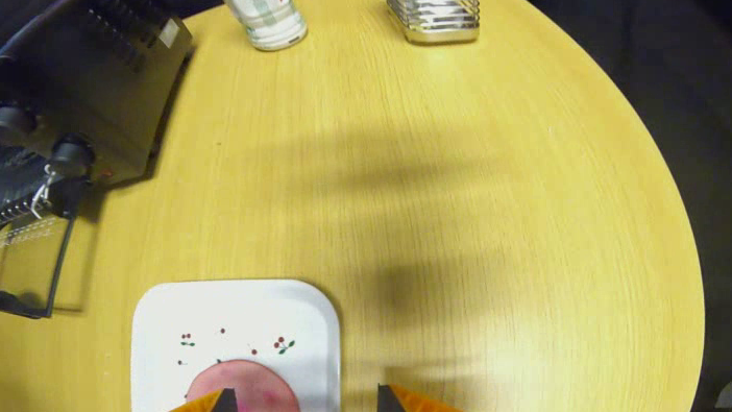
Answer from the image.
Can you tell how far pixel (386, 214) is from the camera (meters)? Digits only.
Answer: 0.220
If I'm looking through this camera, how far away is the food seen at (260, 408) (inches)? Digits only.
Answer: 6.5
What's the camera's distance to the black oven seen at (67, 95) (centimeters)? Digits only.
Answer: 16.3
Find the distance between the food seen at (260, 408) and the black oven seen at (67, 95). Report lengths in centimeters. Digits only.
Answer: 28.5
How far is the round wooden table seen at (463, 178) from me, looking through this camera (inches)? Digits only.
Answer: 8.8
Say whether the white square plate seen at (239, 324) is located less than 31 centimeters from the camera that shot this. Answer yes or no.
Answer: yes
